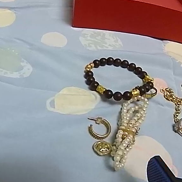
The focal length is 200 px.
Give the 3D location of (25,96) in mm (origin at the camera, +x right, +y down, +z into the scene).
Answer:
(-54, 4, 159)

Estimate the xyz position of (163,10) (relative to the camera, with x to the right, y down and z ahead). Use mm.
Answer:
(89, -99, 216)

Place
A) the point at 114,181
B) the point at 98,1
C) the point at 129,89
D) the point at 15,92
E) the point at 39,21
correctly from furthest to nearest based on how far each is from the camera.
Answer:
1. the point at 39,21
2. the point at 98,1
3. the point at 129,89
4. the point at 15,92
5. the point at 114,181

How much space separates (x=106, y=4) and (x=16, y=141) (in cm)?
17.5

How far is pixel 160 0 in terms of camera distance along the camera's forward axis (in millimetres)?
354

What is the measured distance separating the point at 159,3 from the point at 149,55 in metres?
0.186

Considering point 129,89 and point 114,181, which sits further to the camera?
point 129,89

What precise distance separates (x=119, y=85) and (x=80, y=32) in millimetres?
88

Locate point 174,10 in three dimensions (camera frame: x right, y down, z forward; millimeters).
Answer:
(105, -100, 215)

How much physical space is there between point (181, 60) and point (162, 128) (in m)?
0.112

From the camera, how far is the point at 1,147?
12.7cm

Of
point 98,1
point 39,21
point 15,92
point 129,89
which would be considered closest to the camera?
point 15,92

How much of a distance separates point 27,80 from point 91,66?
6.3cm

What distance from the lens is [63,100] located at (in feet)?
0.539

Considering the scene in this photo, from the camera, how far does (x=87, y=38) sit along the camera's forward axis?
0.226m

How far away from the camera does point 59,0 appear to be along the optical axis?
0.278 m

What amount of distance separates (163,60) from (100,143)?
0.449 feet

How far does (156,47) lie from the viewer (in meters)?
0.239

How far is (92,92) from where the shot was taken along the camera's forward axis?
0.175 m

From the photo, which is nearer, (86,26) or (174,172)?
(174,172)

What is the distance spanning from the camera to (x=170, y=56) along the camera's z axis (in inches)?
9.21

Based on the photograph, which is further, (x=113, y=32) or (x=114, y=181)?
(x=113, y=32)

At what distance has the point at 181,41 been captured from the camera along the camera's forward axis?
0.255 meters
